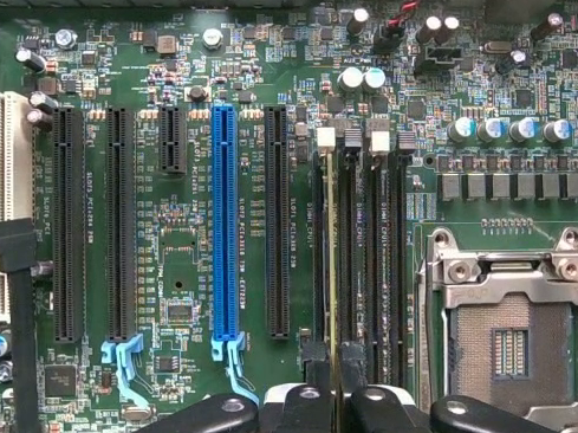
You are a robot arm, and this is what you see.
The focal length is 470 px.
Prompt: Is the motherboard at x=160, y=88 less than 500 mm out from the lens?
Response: Yes

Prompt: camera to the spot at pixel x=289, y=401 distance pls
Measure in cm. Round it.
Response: Its depth is about 11 cm.

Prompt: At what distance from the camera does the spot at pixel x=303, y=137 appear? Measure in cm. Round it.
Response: Roughly 19 cm from the viewpoint.

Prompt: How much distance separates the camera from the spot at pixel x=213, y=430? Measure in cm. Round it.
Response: About 9 cm.

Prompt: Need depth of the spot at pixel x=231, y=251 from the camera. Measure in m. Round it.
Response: Its depth is about 0.18 m.

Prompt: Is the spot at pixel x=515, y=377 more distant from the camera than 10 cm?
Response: Yes

